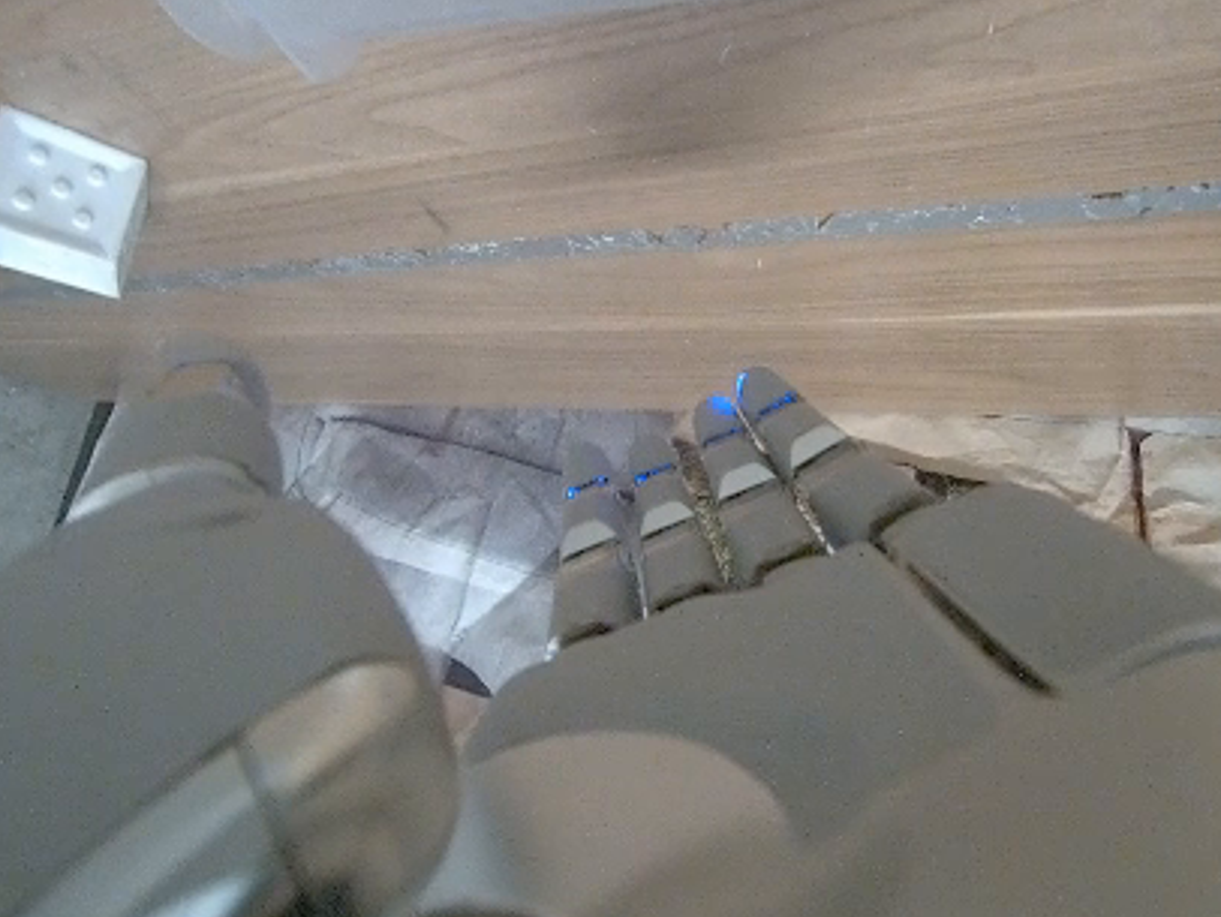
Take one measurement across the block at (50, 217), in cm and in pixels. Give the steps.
Physical span ≈ 6.6 cm
Edges: (32, 274), (78, 134)
Span in pixels = √((78 - 32)² + (274 - 134)²) = 147 px
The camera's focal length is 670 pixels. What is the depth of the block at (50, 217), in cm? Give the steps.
Depth = focal length · physical span / span in pixels = 670 · 6.6 / 147 = 30.1 cm
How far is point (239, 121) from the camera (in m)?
0.292
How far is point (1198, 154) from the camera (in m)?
0.243
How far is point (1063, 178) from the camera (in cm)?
26.4
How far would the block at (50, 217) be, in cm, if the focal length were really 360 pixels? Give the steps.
Depth = focal length · physical span / span in pixels = 360 · 6.6 / 147 = 16.2 cm
